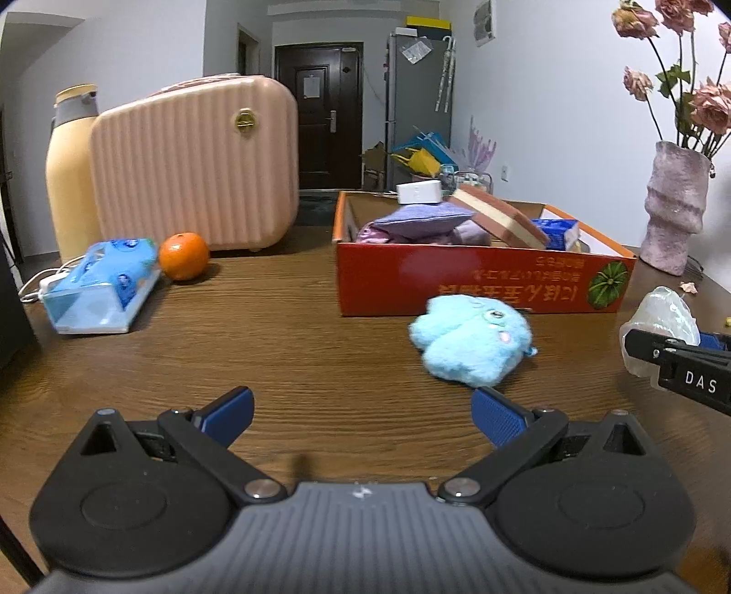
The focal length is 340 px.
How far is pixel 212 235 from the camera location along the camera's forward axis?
421 mm

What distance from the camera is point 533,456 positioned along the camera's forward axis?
7.0 centimetres

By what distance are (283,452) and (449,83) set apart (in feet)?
10.236

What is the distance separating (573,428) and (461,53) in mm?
3001

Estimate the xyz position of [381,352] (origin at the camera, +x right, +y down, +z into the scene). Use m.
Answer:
(0.014, 0.037, 0.268)

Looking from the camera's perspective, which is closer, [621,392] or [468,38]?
[621,392]

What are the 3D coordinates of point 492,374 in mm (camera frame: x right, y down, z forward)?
(84, 46, 210)

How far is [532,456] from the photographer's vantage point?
7.0 centimetres

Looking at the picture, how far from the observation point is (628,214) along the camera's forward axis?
2.592 feet

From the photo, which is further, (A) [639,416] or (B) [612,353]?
(B) [612,353]

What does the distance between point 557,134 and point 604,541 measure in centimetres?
153.9

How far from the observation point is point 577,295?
30.9 cm

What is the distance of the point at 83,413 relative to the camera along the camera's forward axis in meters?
0.184

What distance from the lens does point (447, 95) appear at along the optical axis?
251.1 centimetres

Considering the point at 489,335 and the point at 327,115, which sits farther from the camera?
the point at 327,115

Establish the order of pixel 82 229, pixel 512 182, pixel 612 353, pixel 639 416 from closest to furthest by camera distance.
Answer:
pixel 639 416, pixel 612 353, pixel 82 229, pixel 512 182

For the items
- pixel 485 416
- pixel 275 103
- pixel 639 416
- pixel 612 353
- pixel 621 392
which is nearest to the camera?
pixel 485 416

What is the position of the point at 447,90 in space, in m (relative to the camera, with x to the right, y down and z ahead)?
(0.729, -1.866, 2.482)

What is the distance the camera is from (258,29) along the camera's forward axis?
2915 millimetres

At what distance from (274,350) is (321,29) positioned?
16.088 feet

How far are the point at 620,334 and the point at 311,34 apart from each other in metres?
4.975

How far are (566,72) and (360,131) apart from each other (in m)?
3.706

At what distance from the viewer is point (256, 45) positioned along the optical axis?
3025mm
